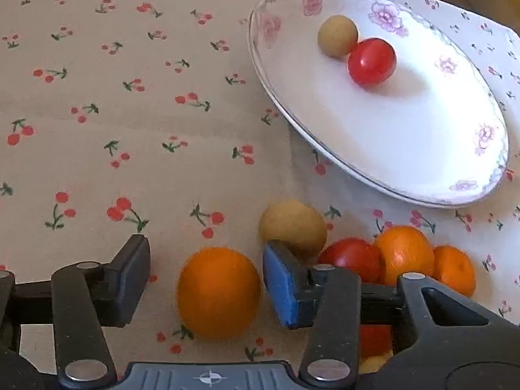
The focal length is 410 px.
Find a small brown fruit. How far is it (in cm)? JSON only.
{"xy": [338, 34], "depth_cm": 25.2}
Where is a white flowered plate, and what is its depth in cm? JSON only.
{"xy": [420, 134], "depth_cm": 24.3}
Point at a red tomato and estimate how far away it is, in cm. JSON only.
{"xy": [372, 61], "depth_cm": 23.8}
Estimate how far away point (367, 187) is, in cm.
21.7
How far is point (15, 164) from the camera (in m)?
0.179
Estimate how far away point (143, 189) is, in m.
0.188
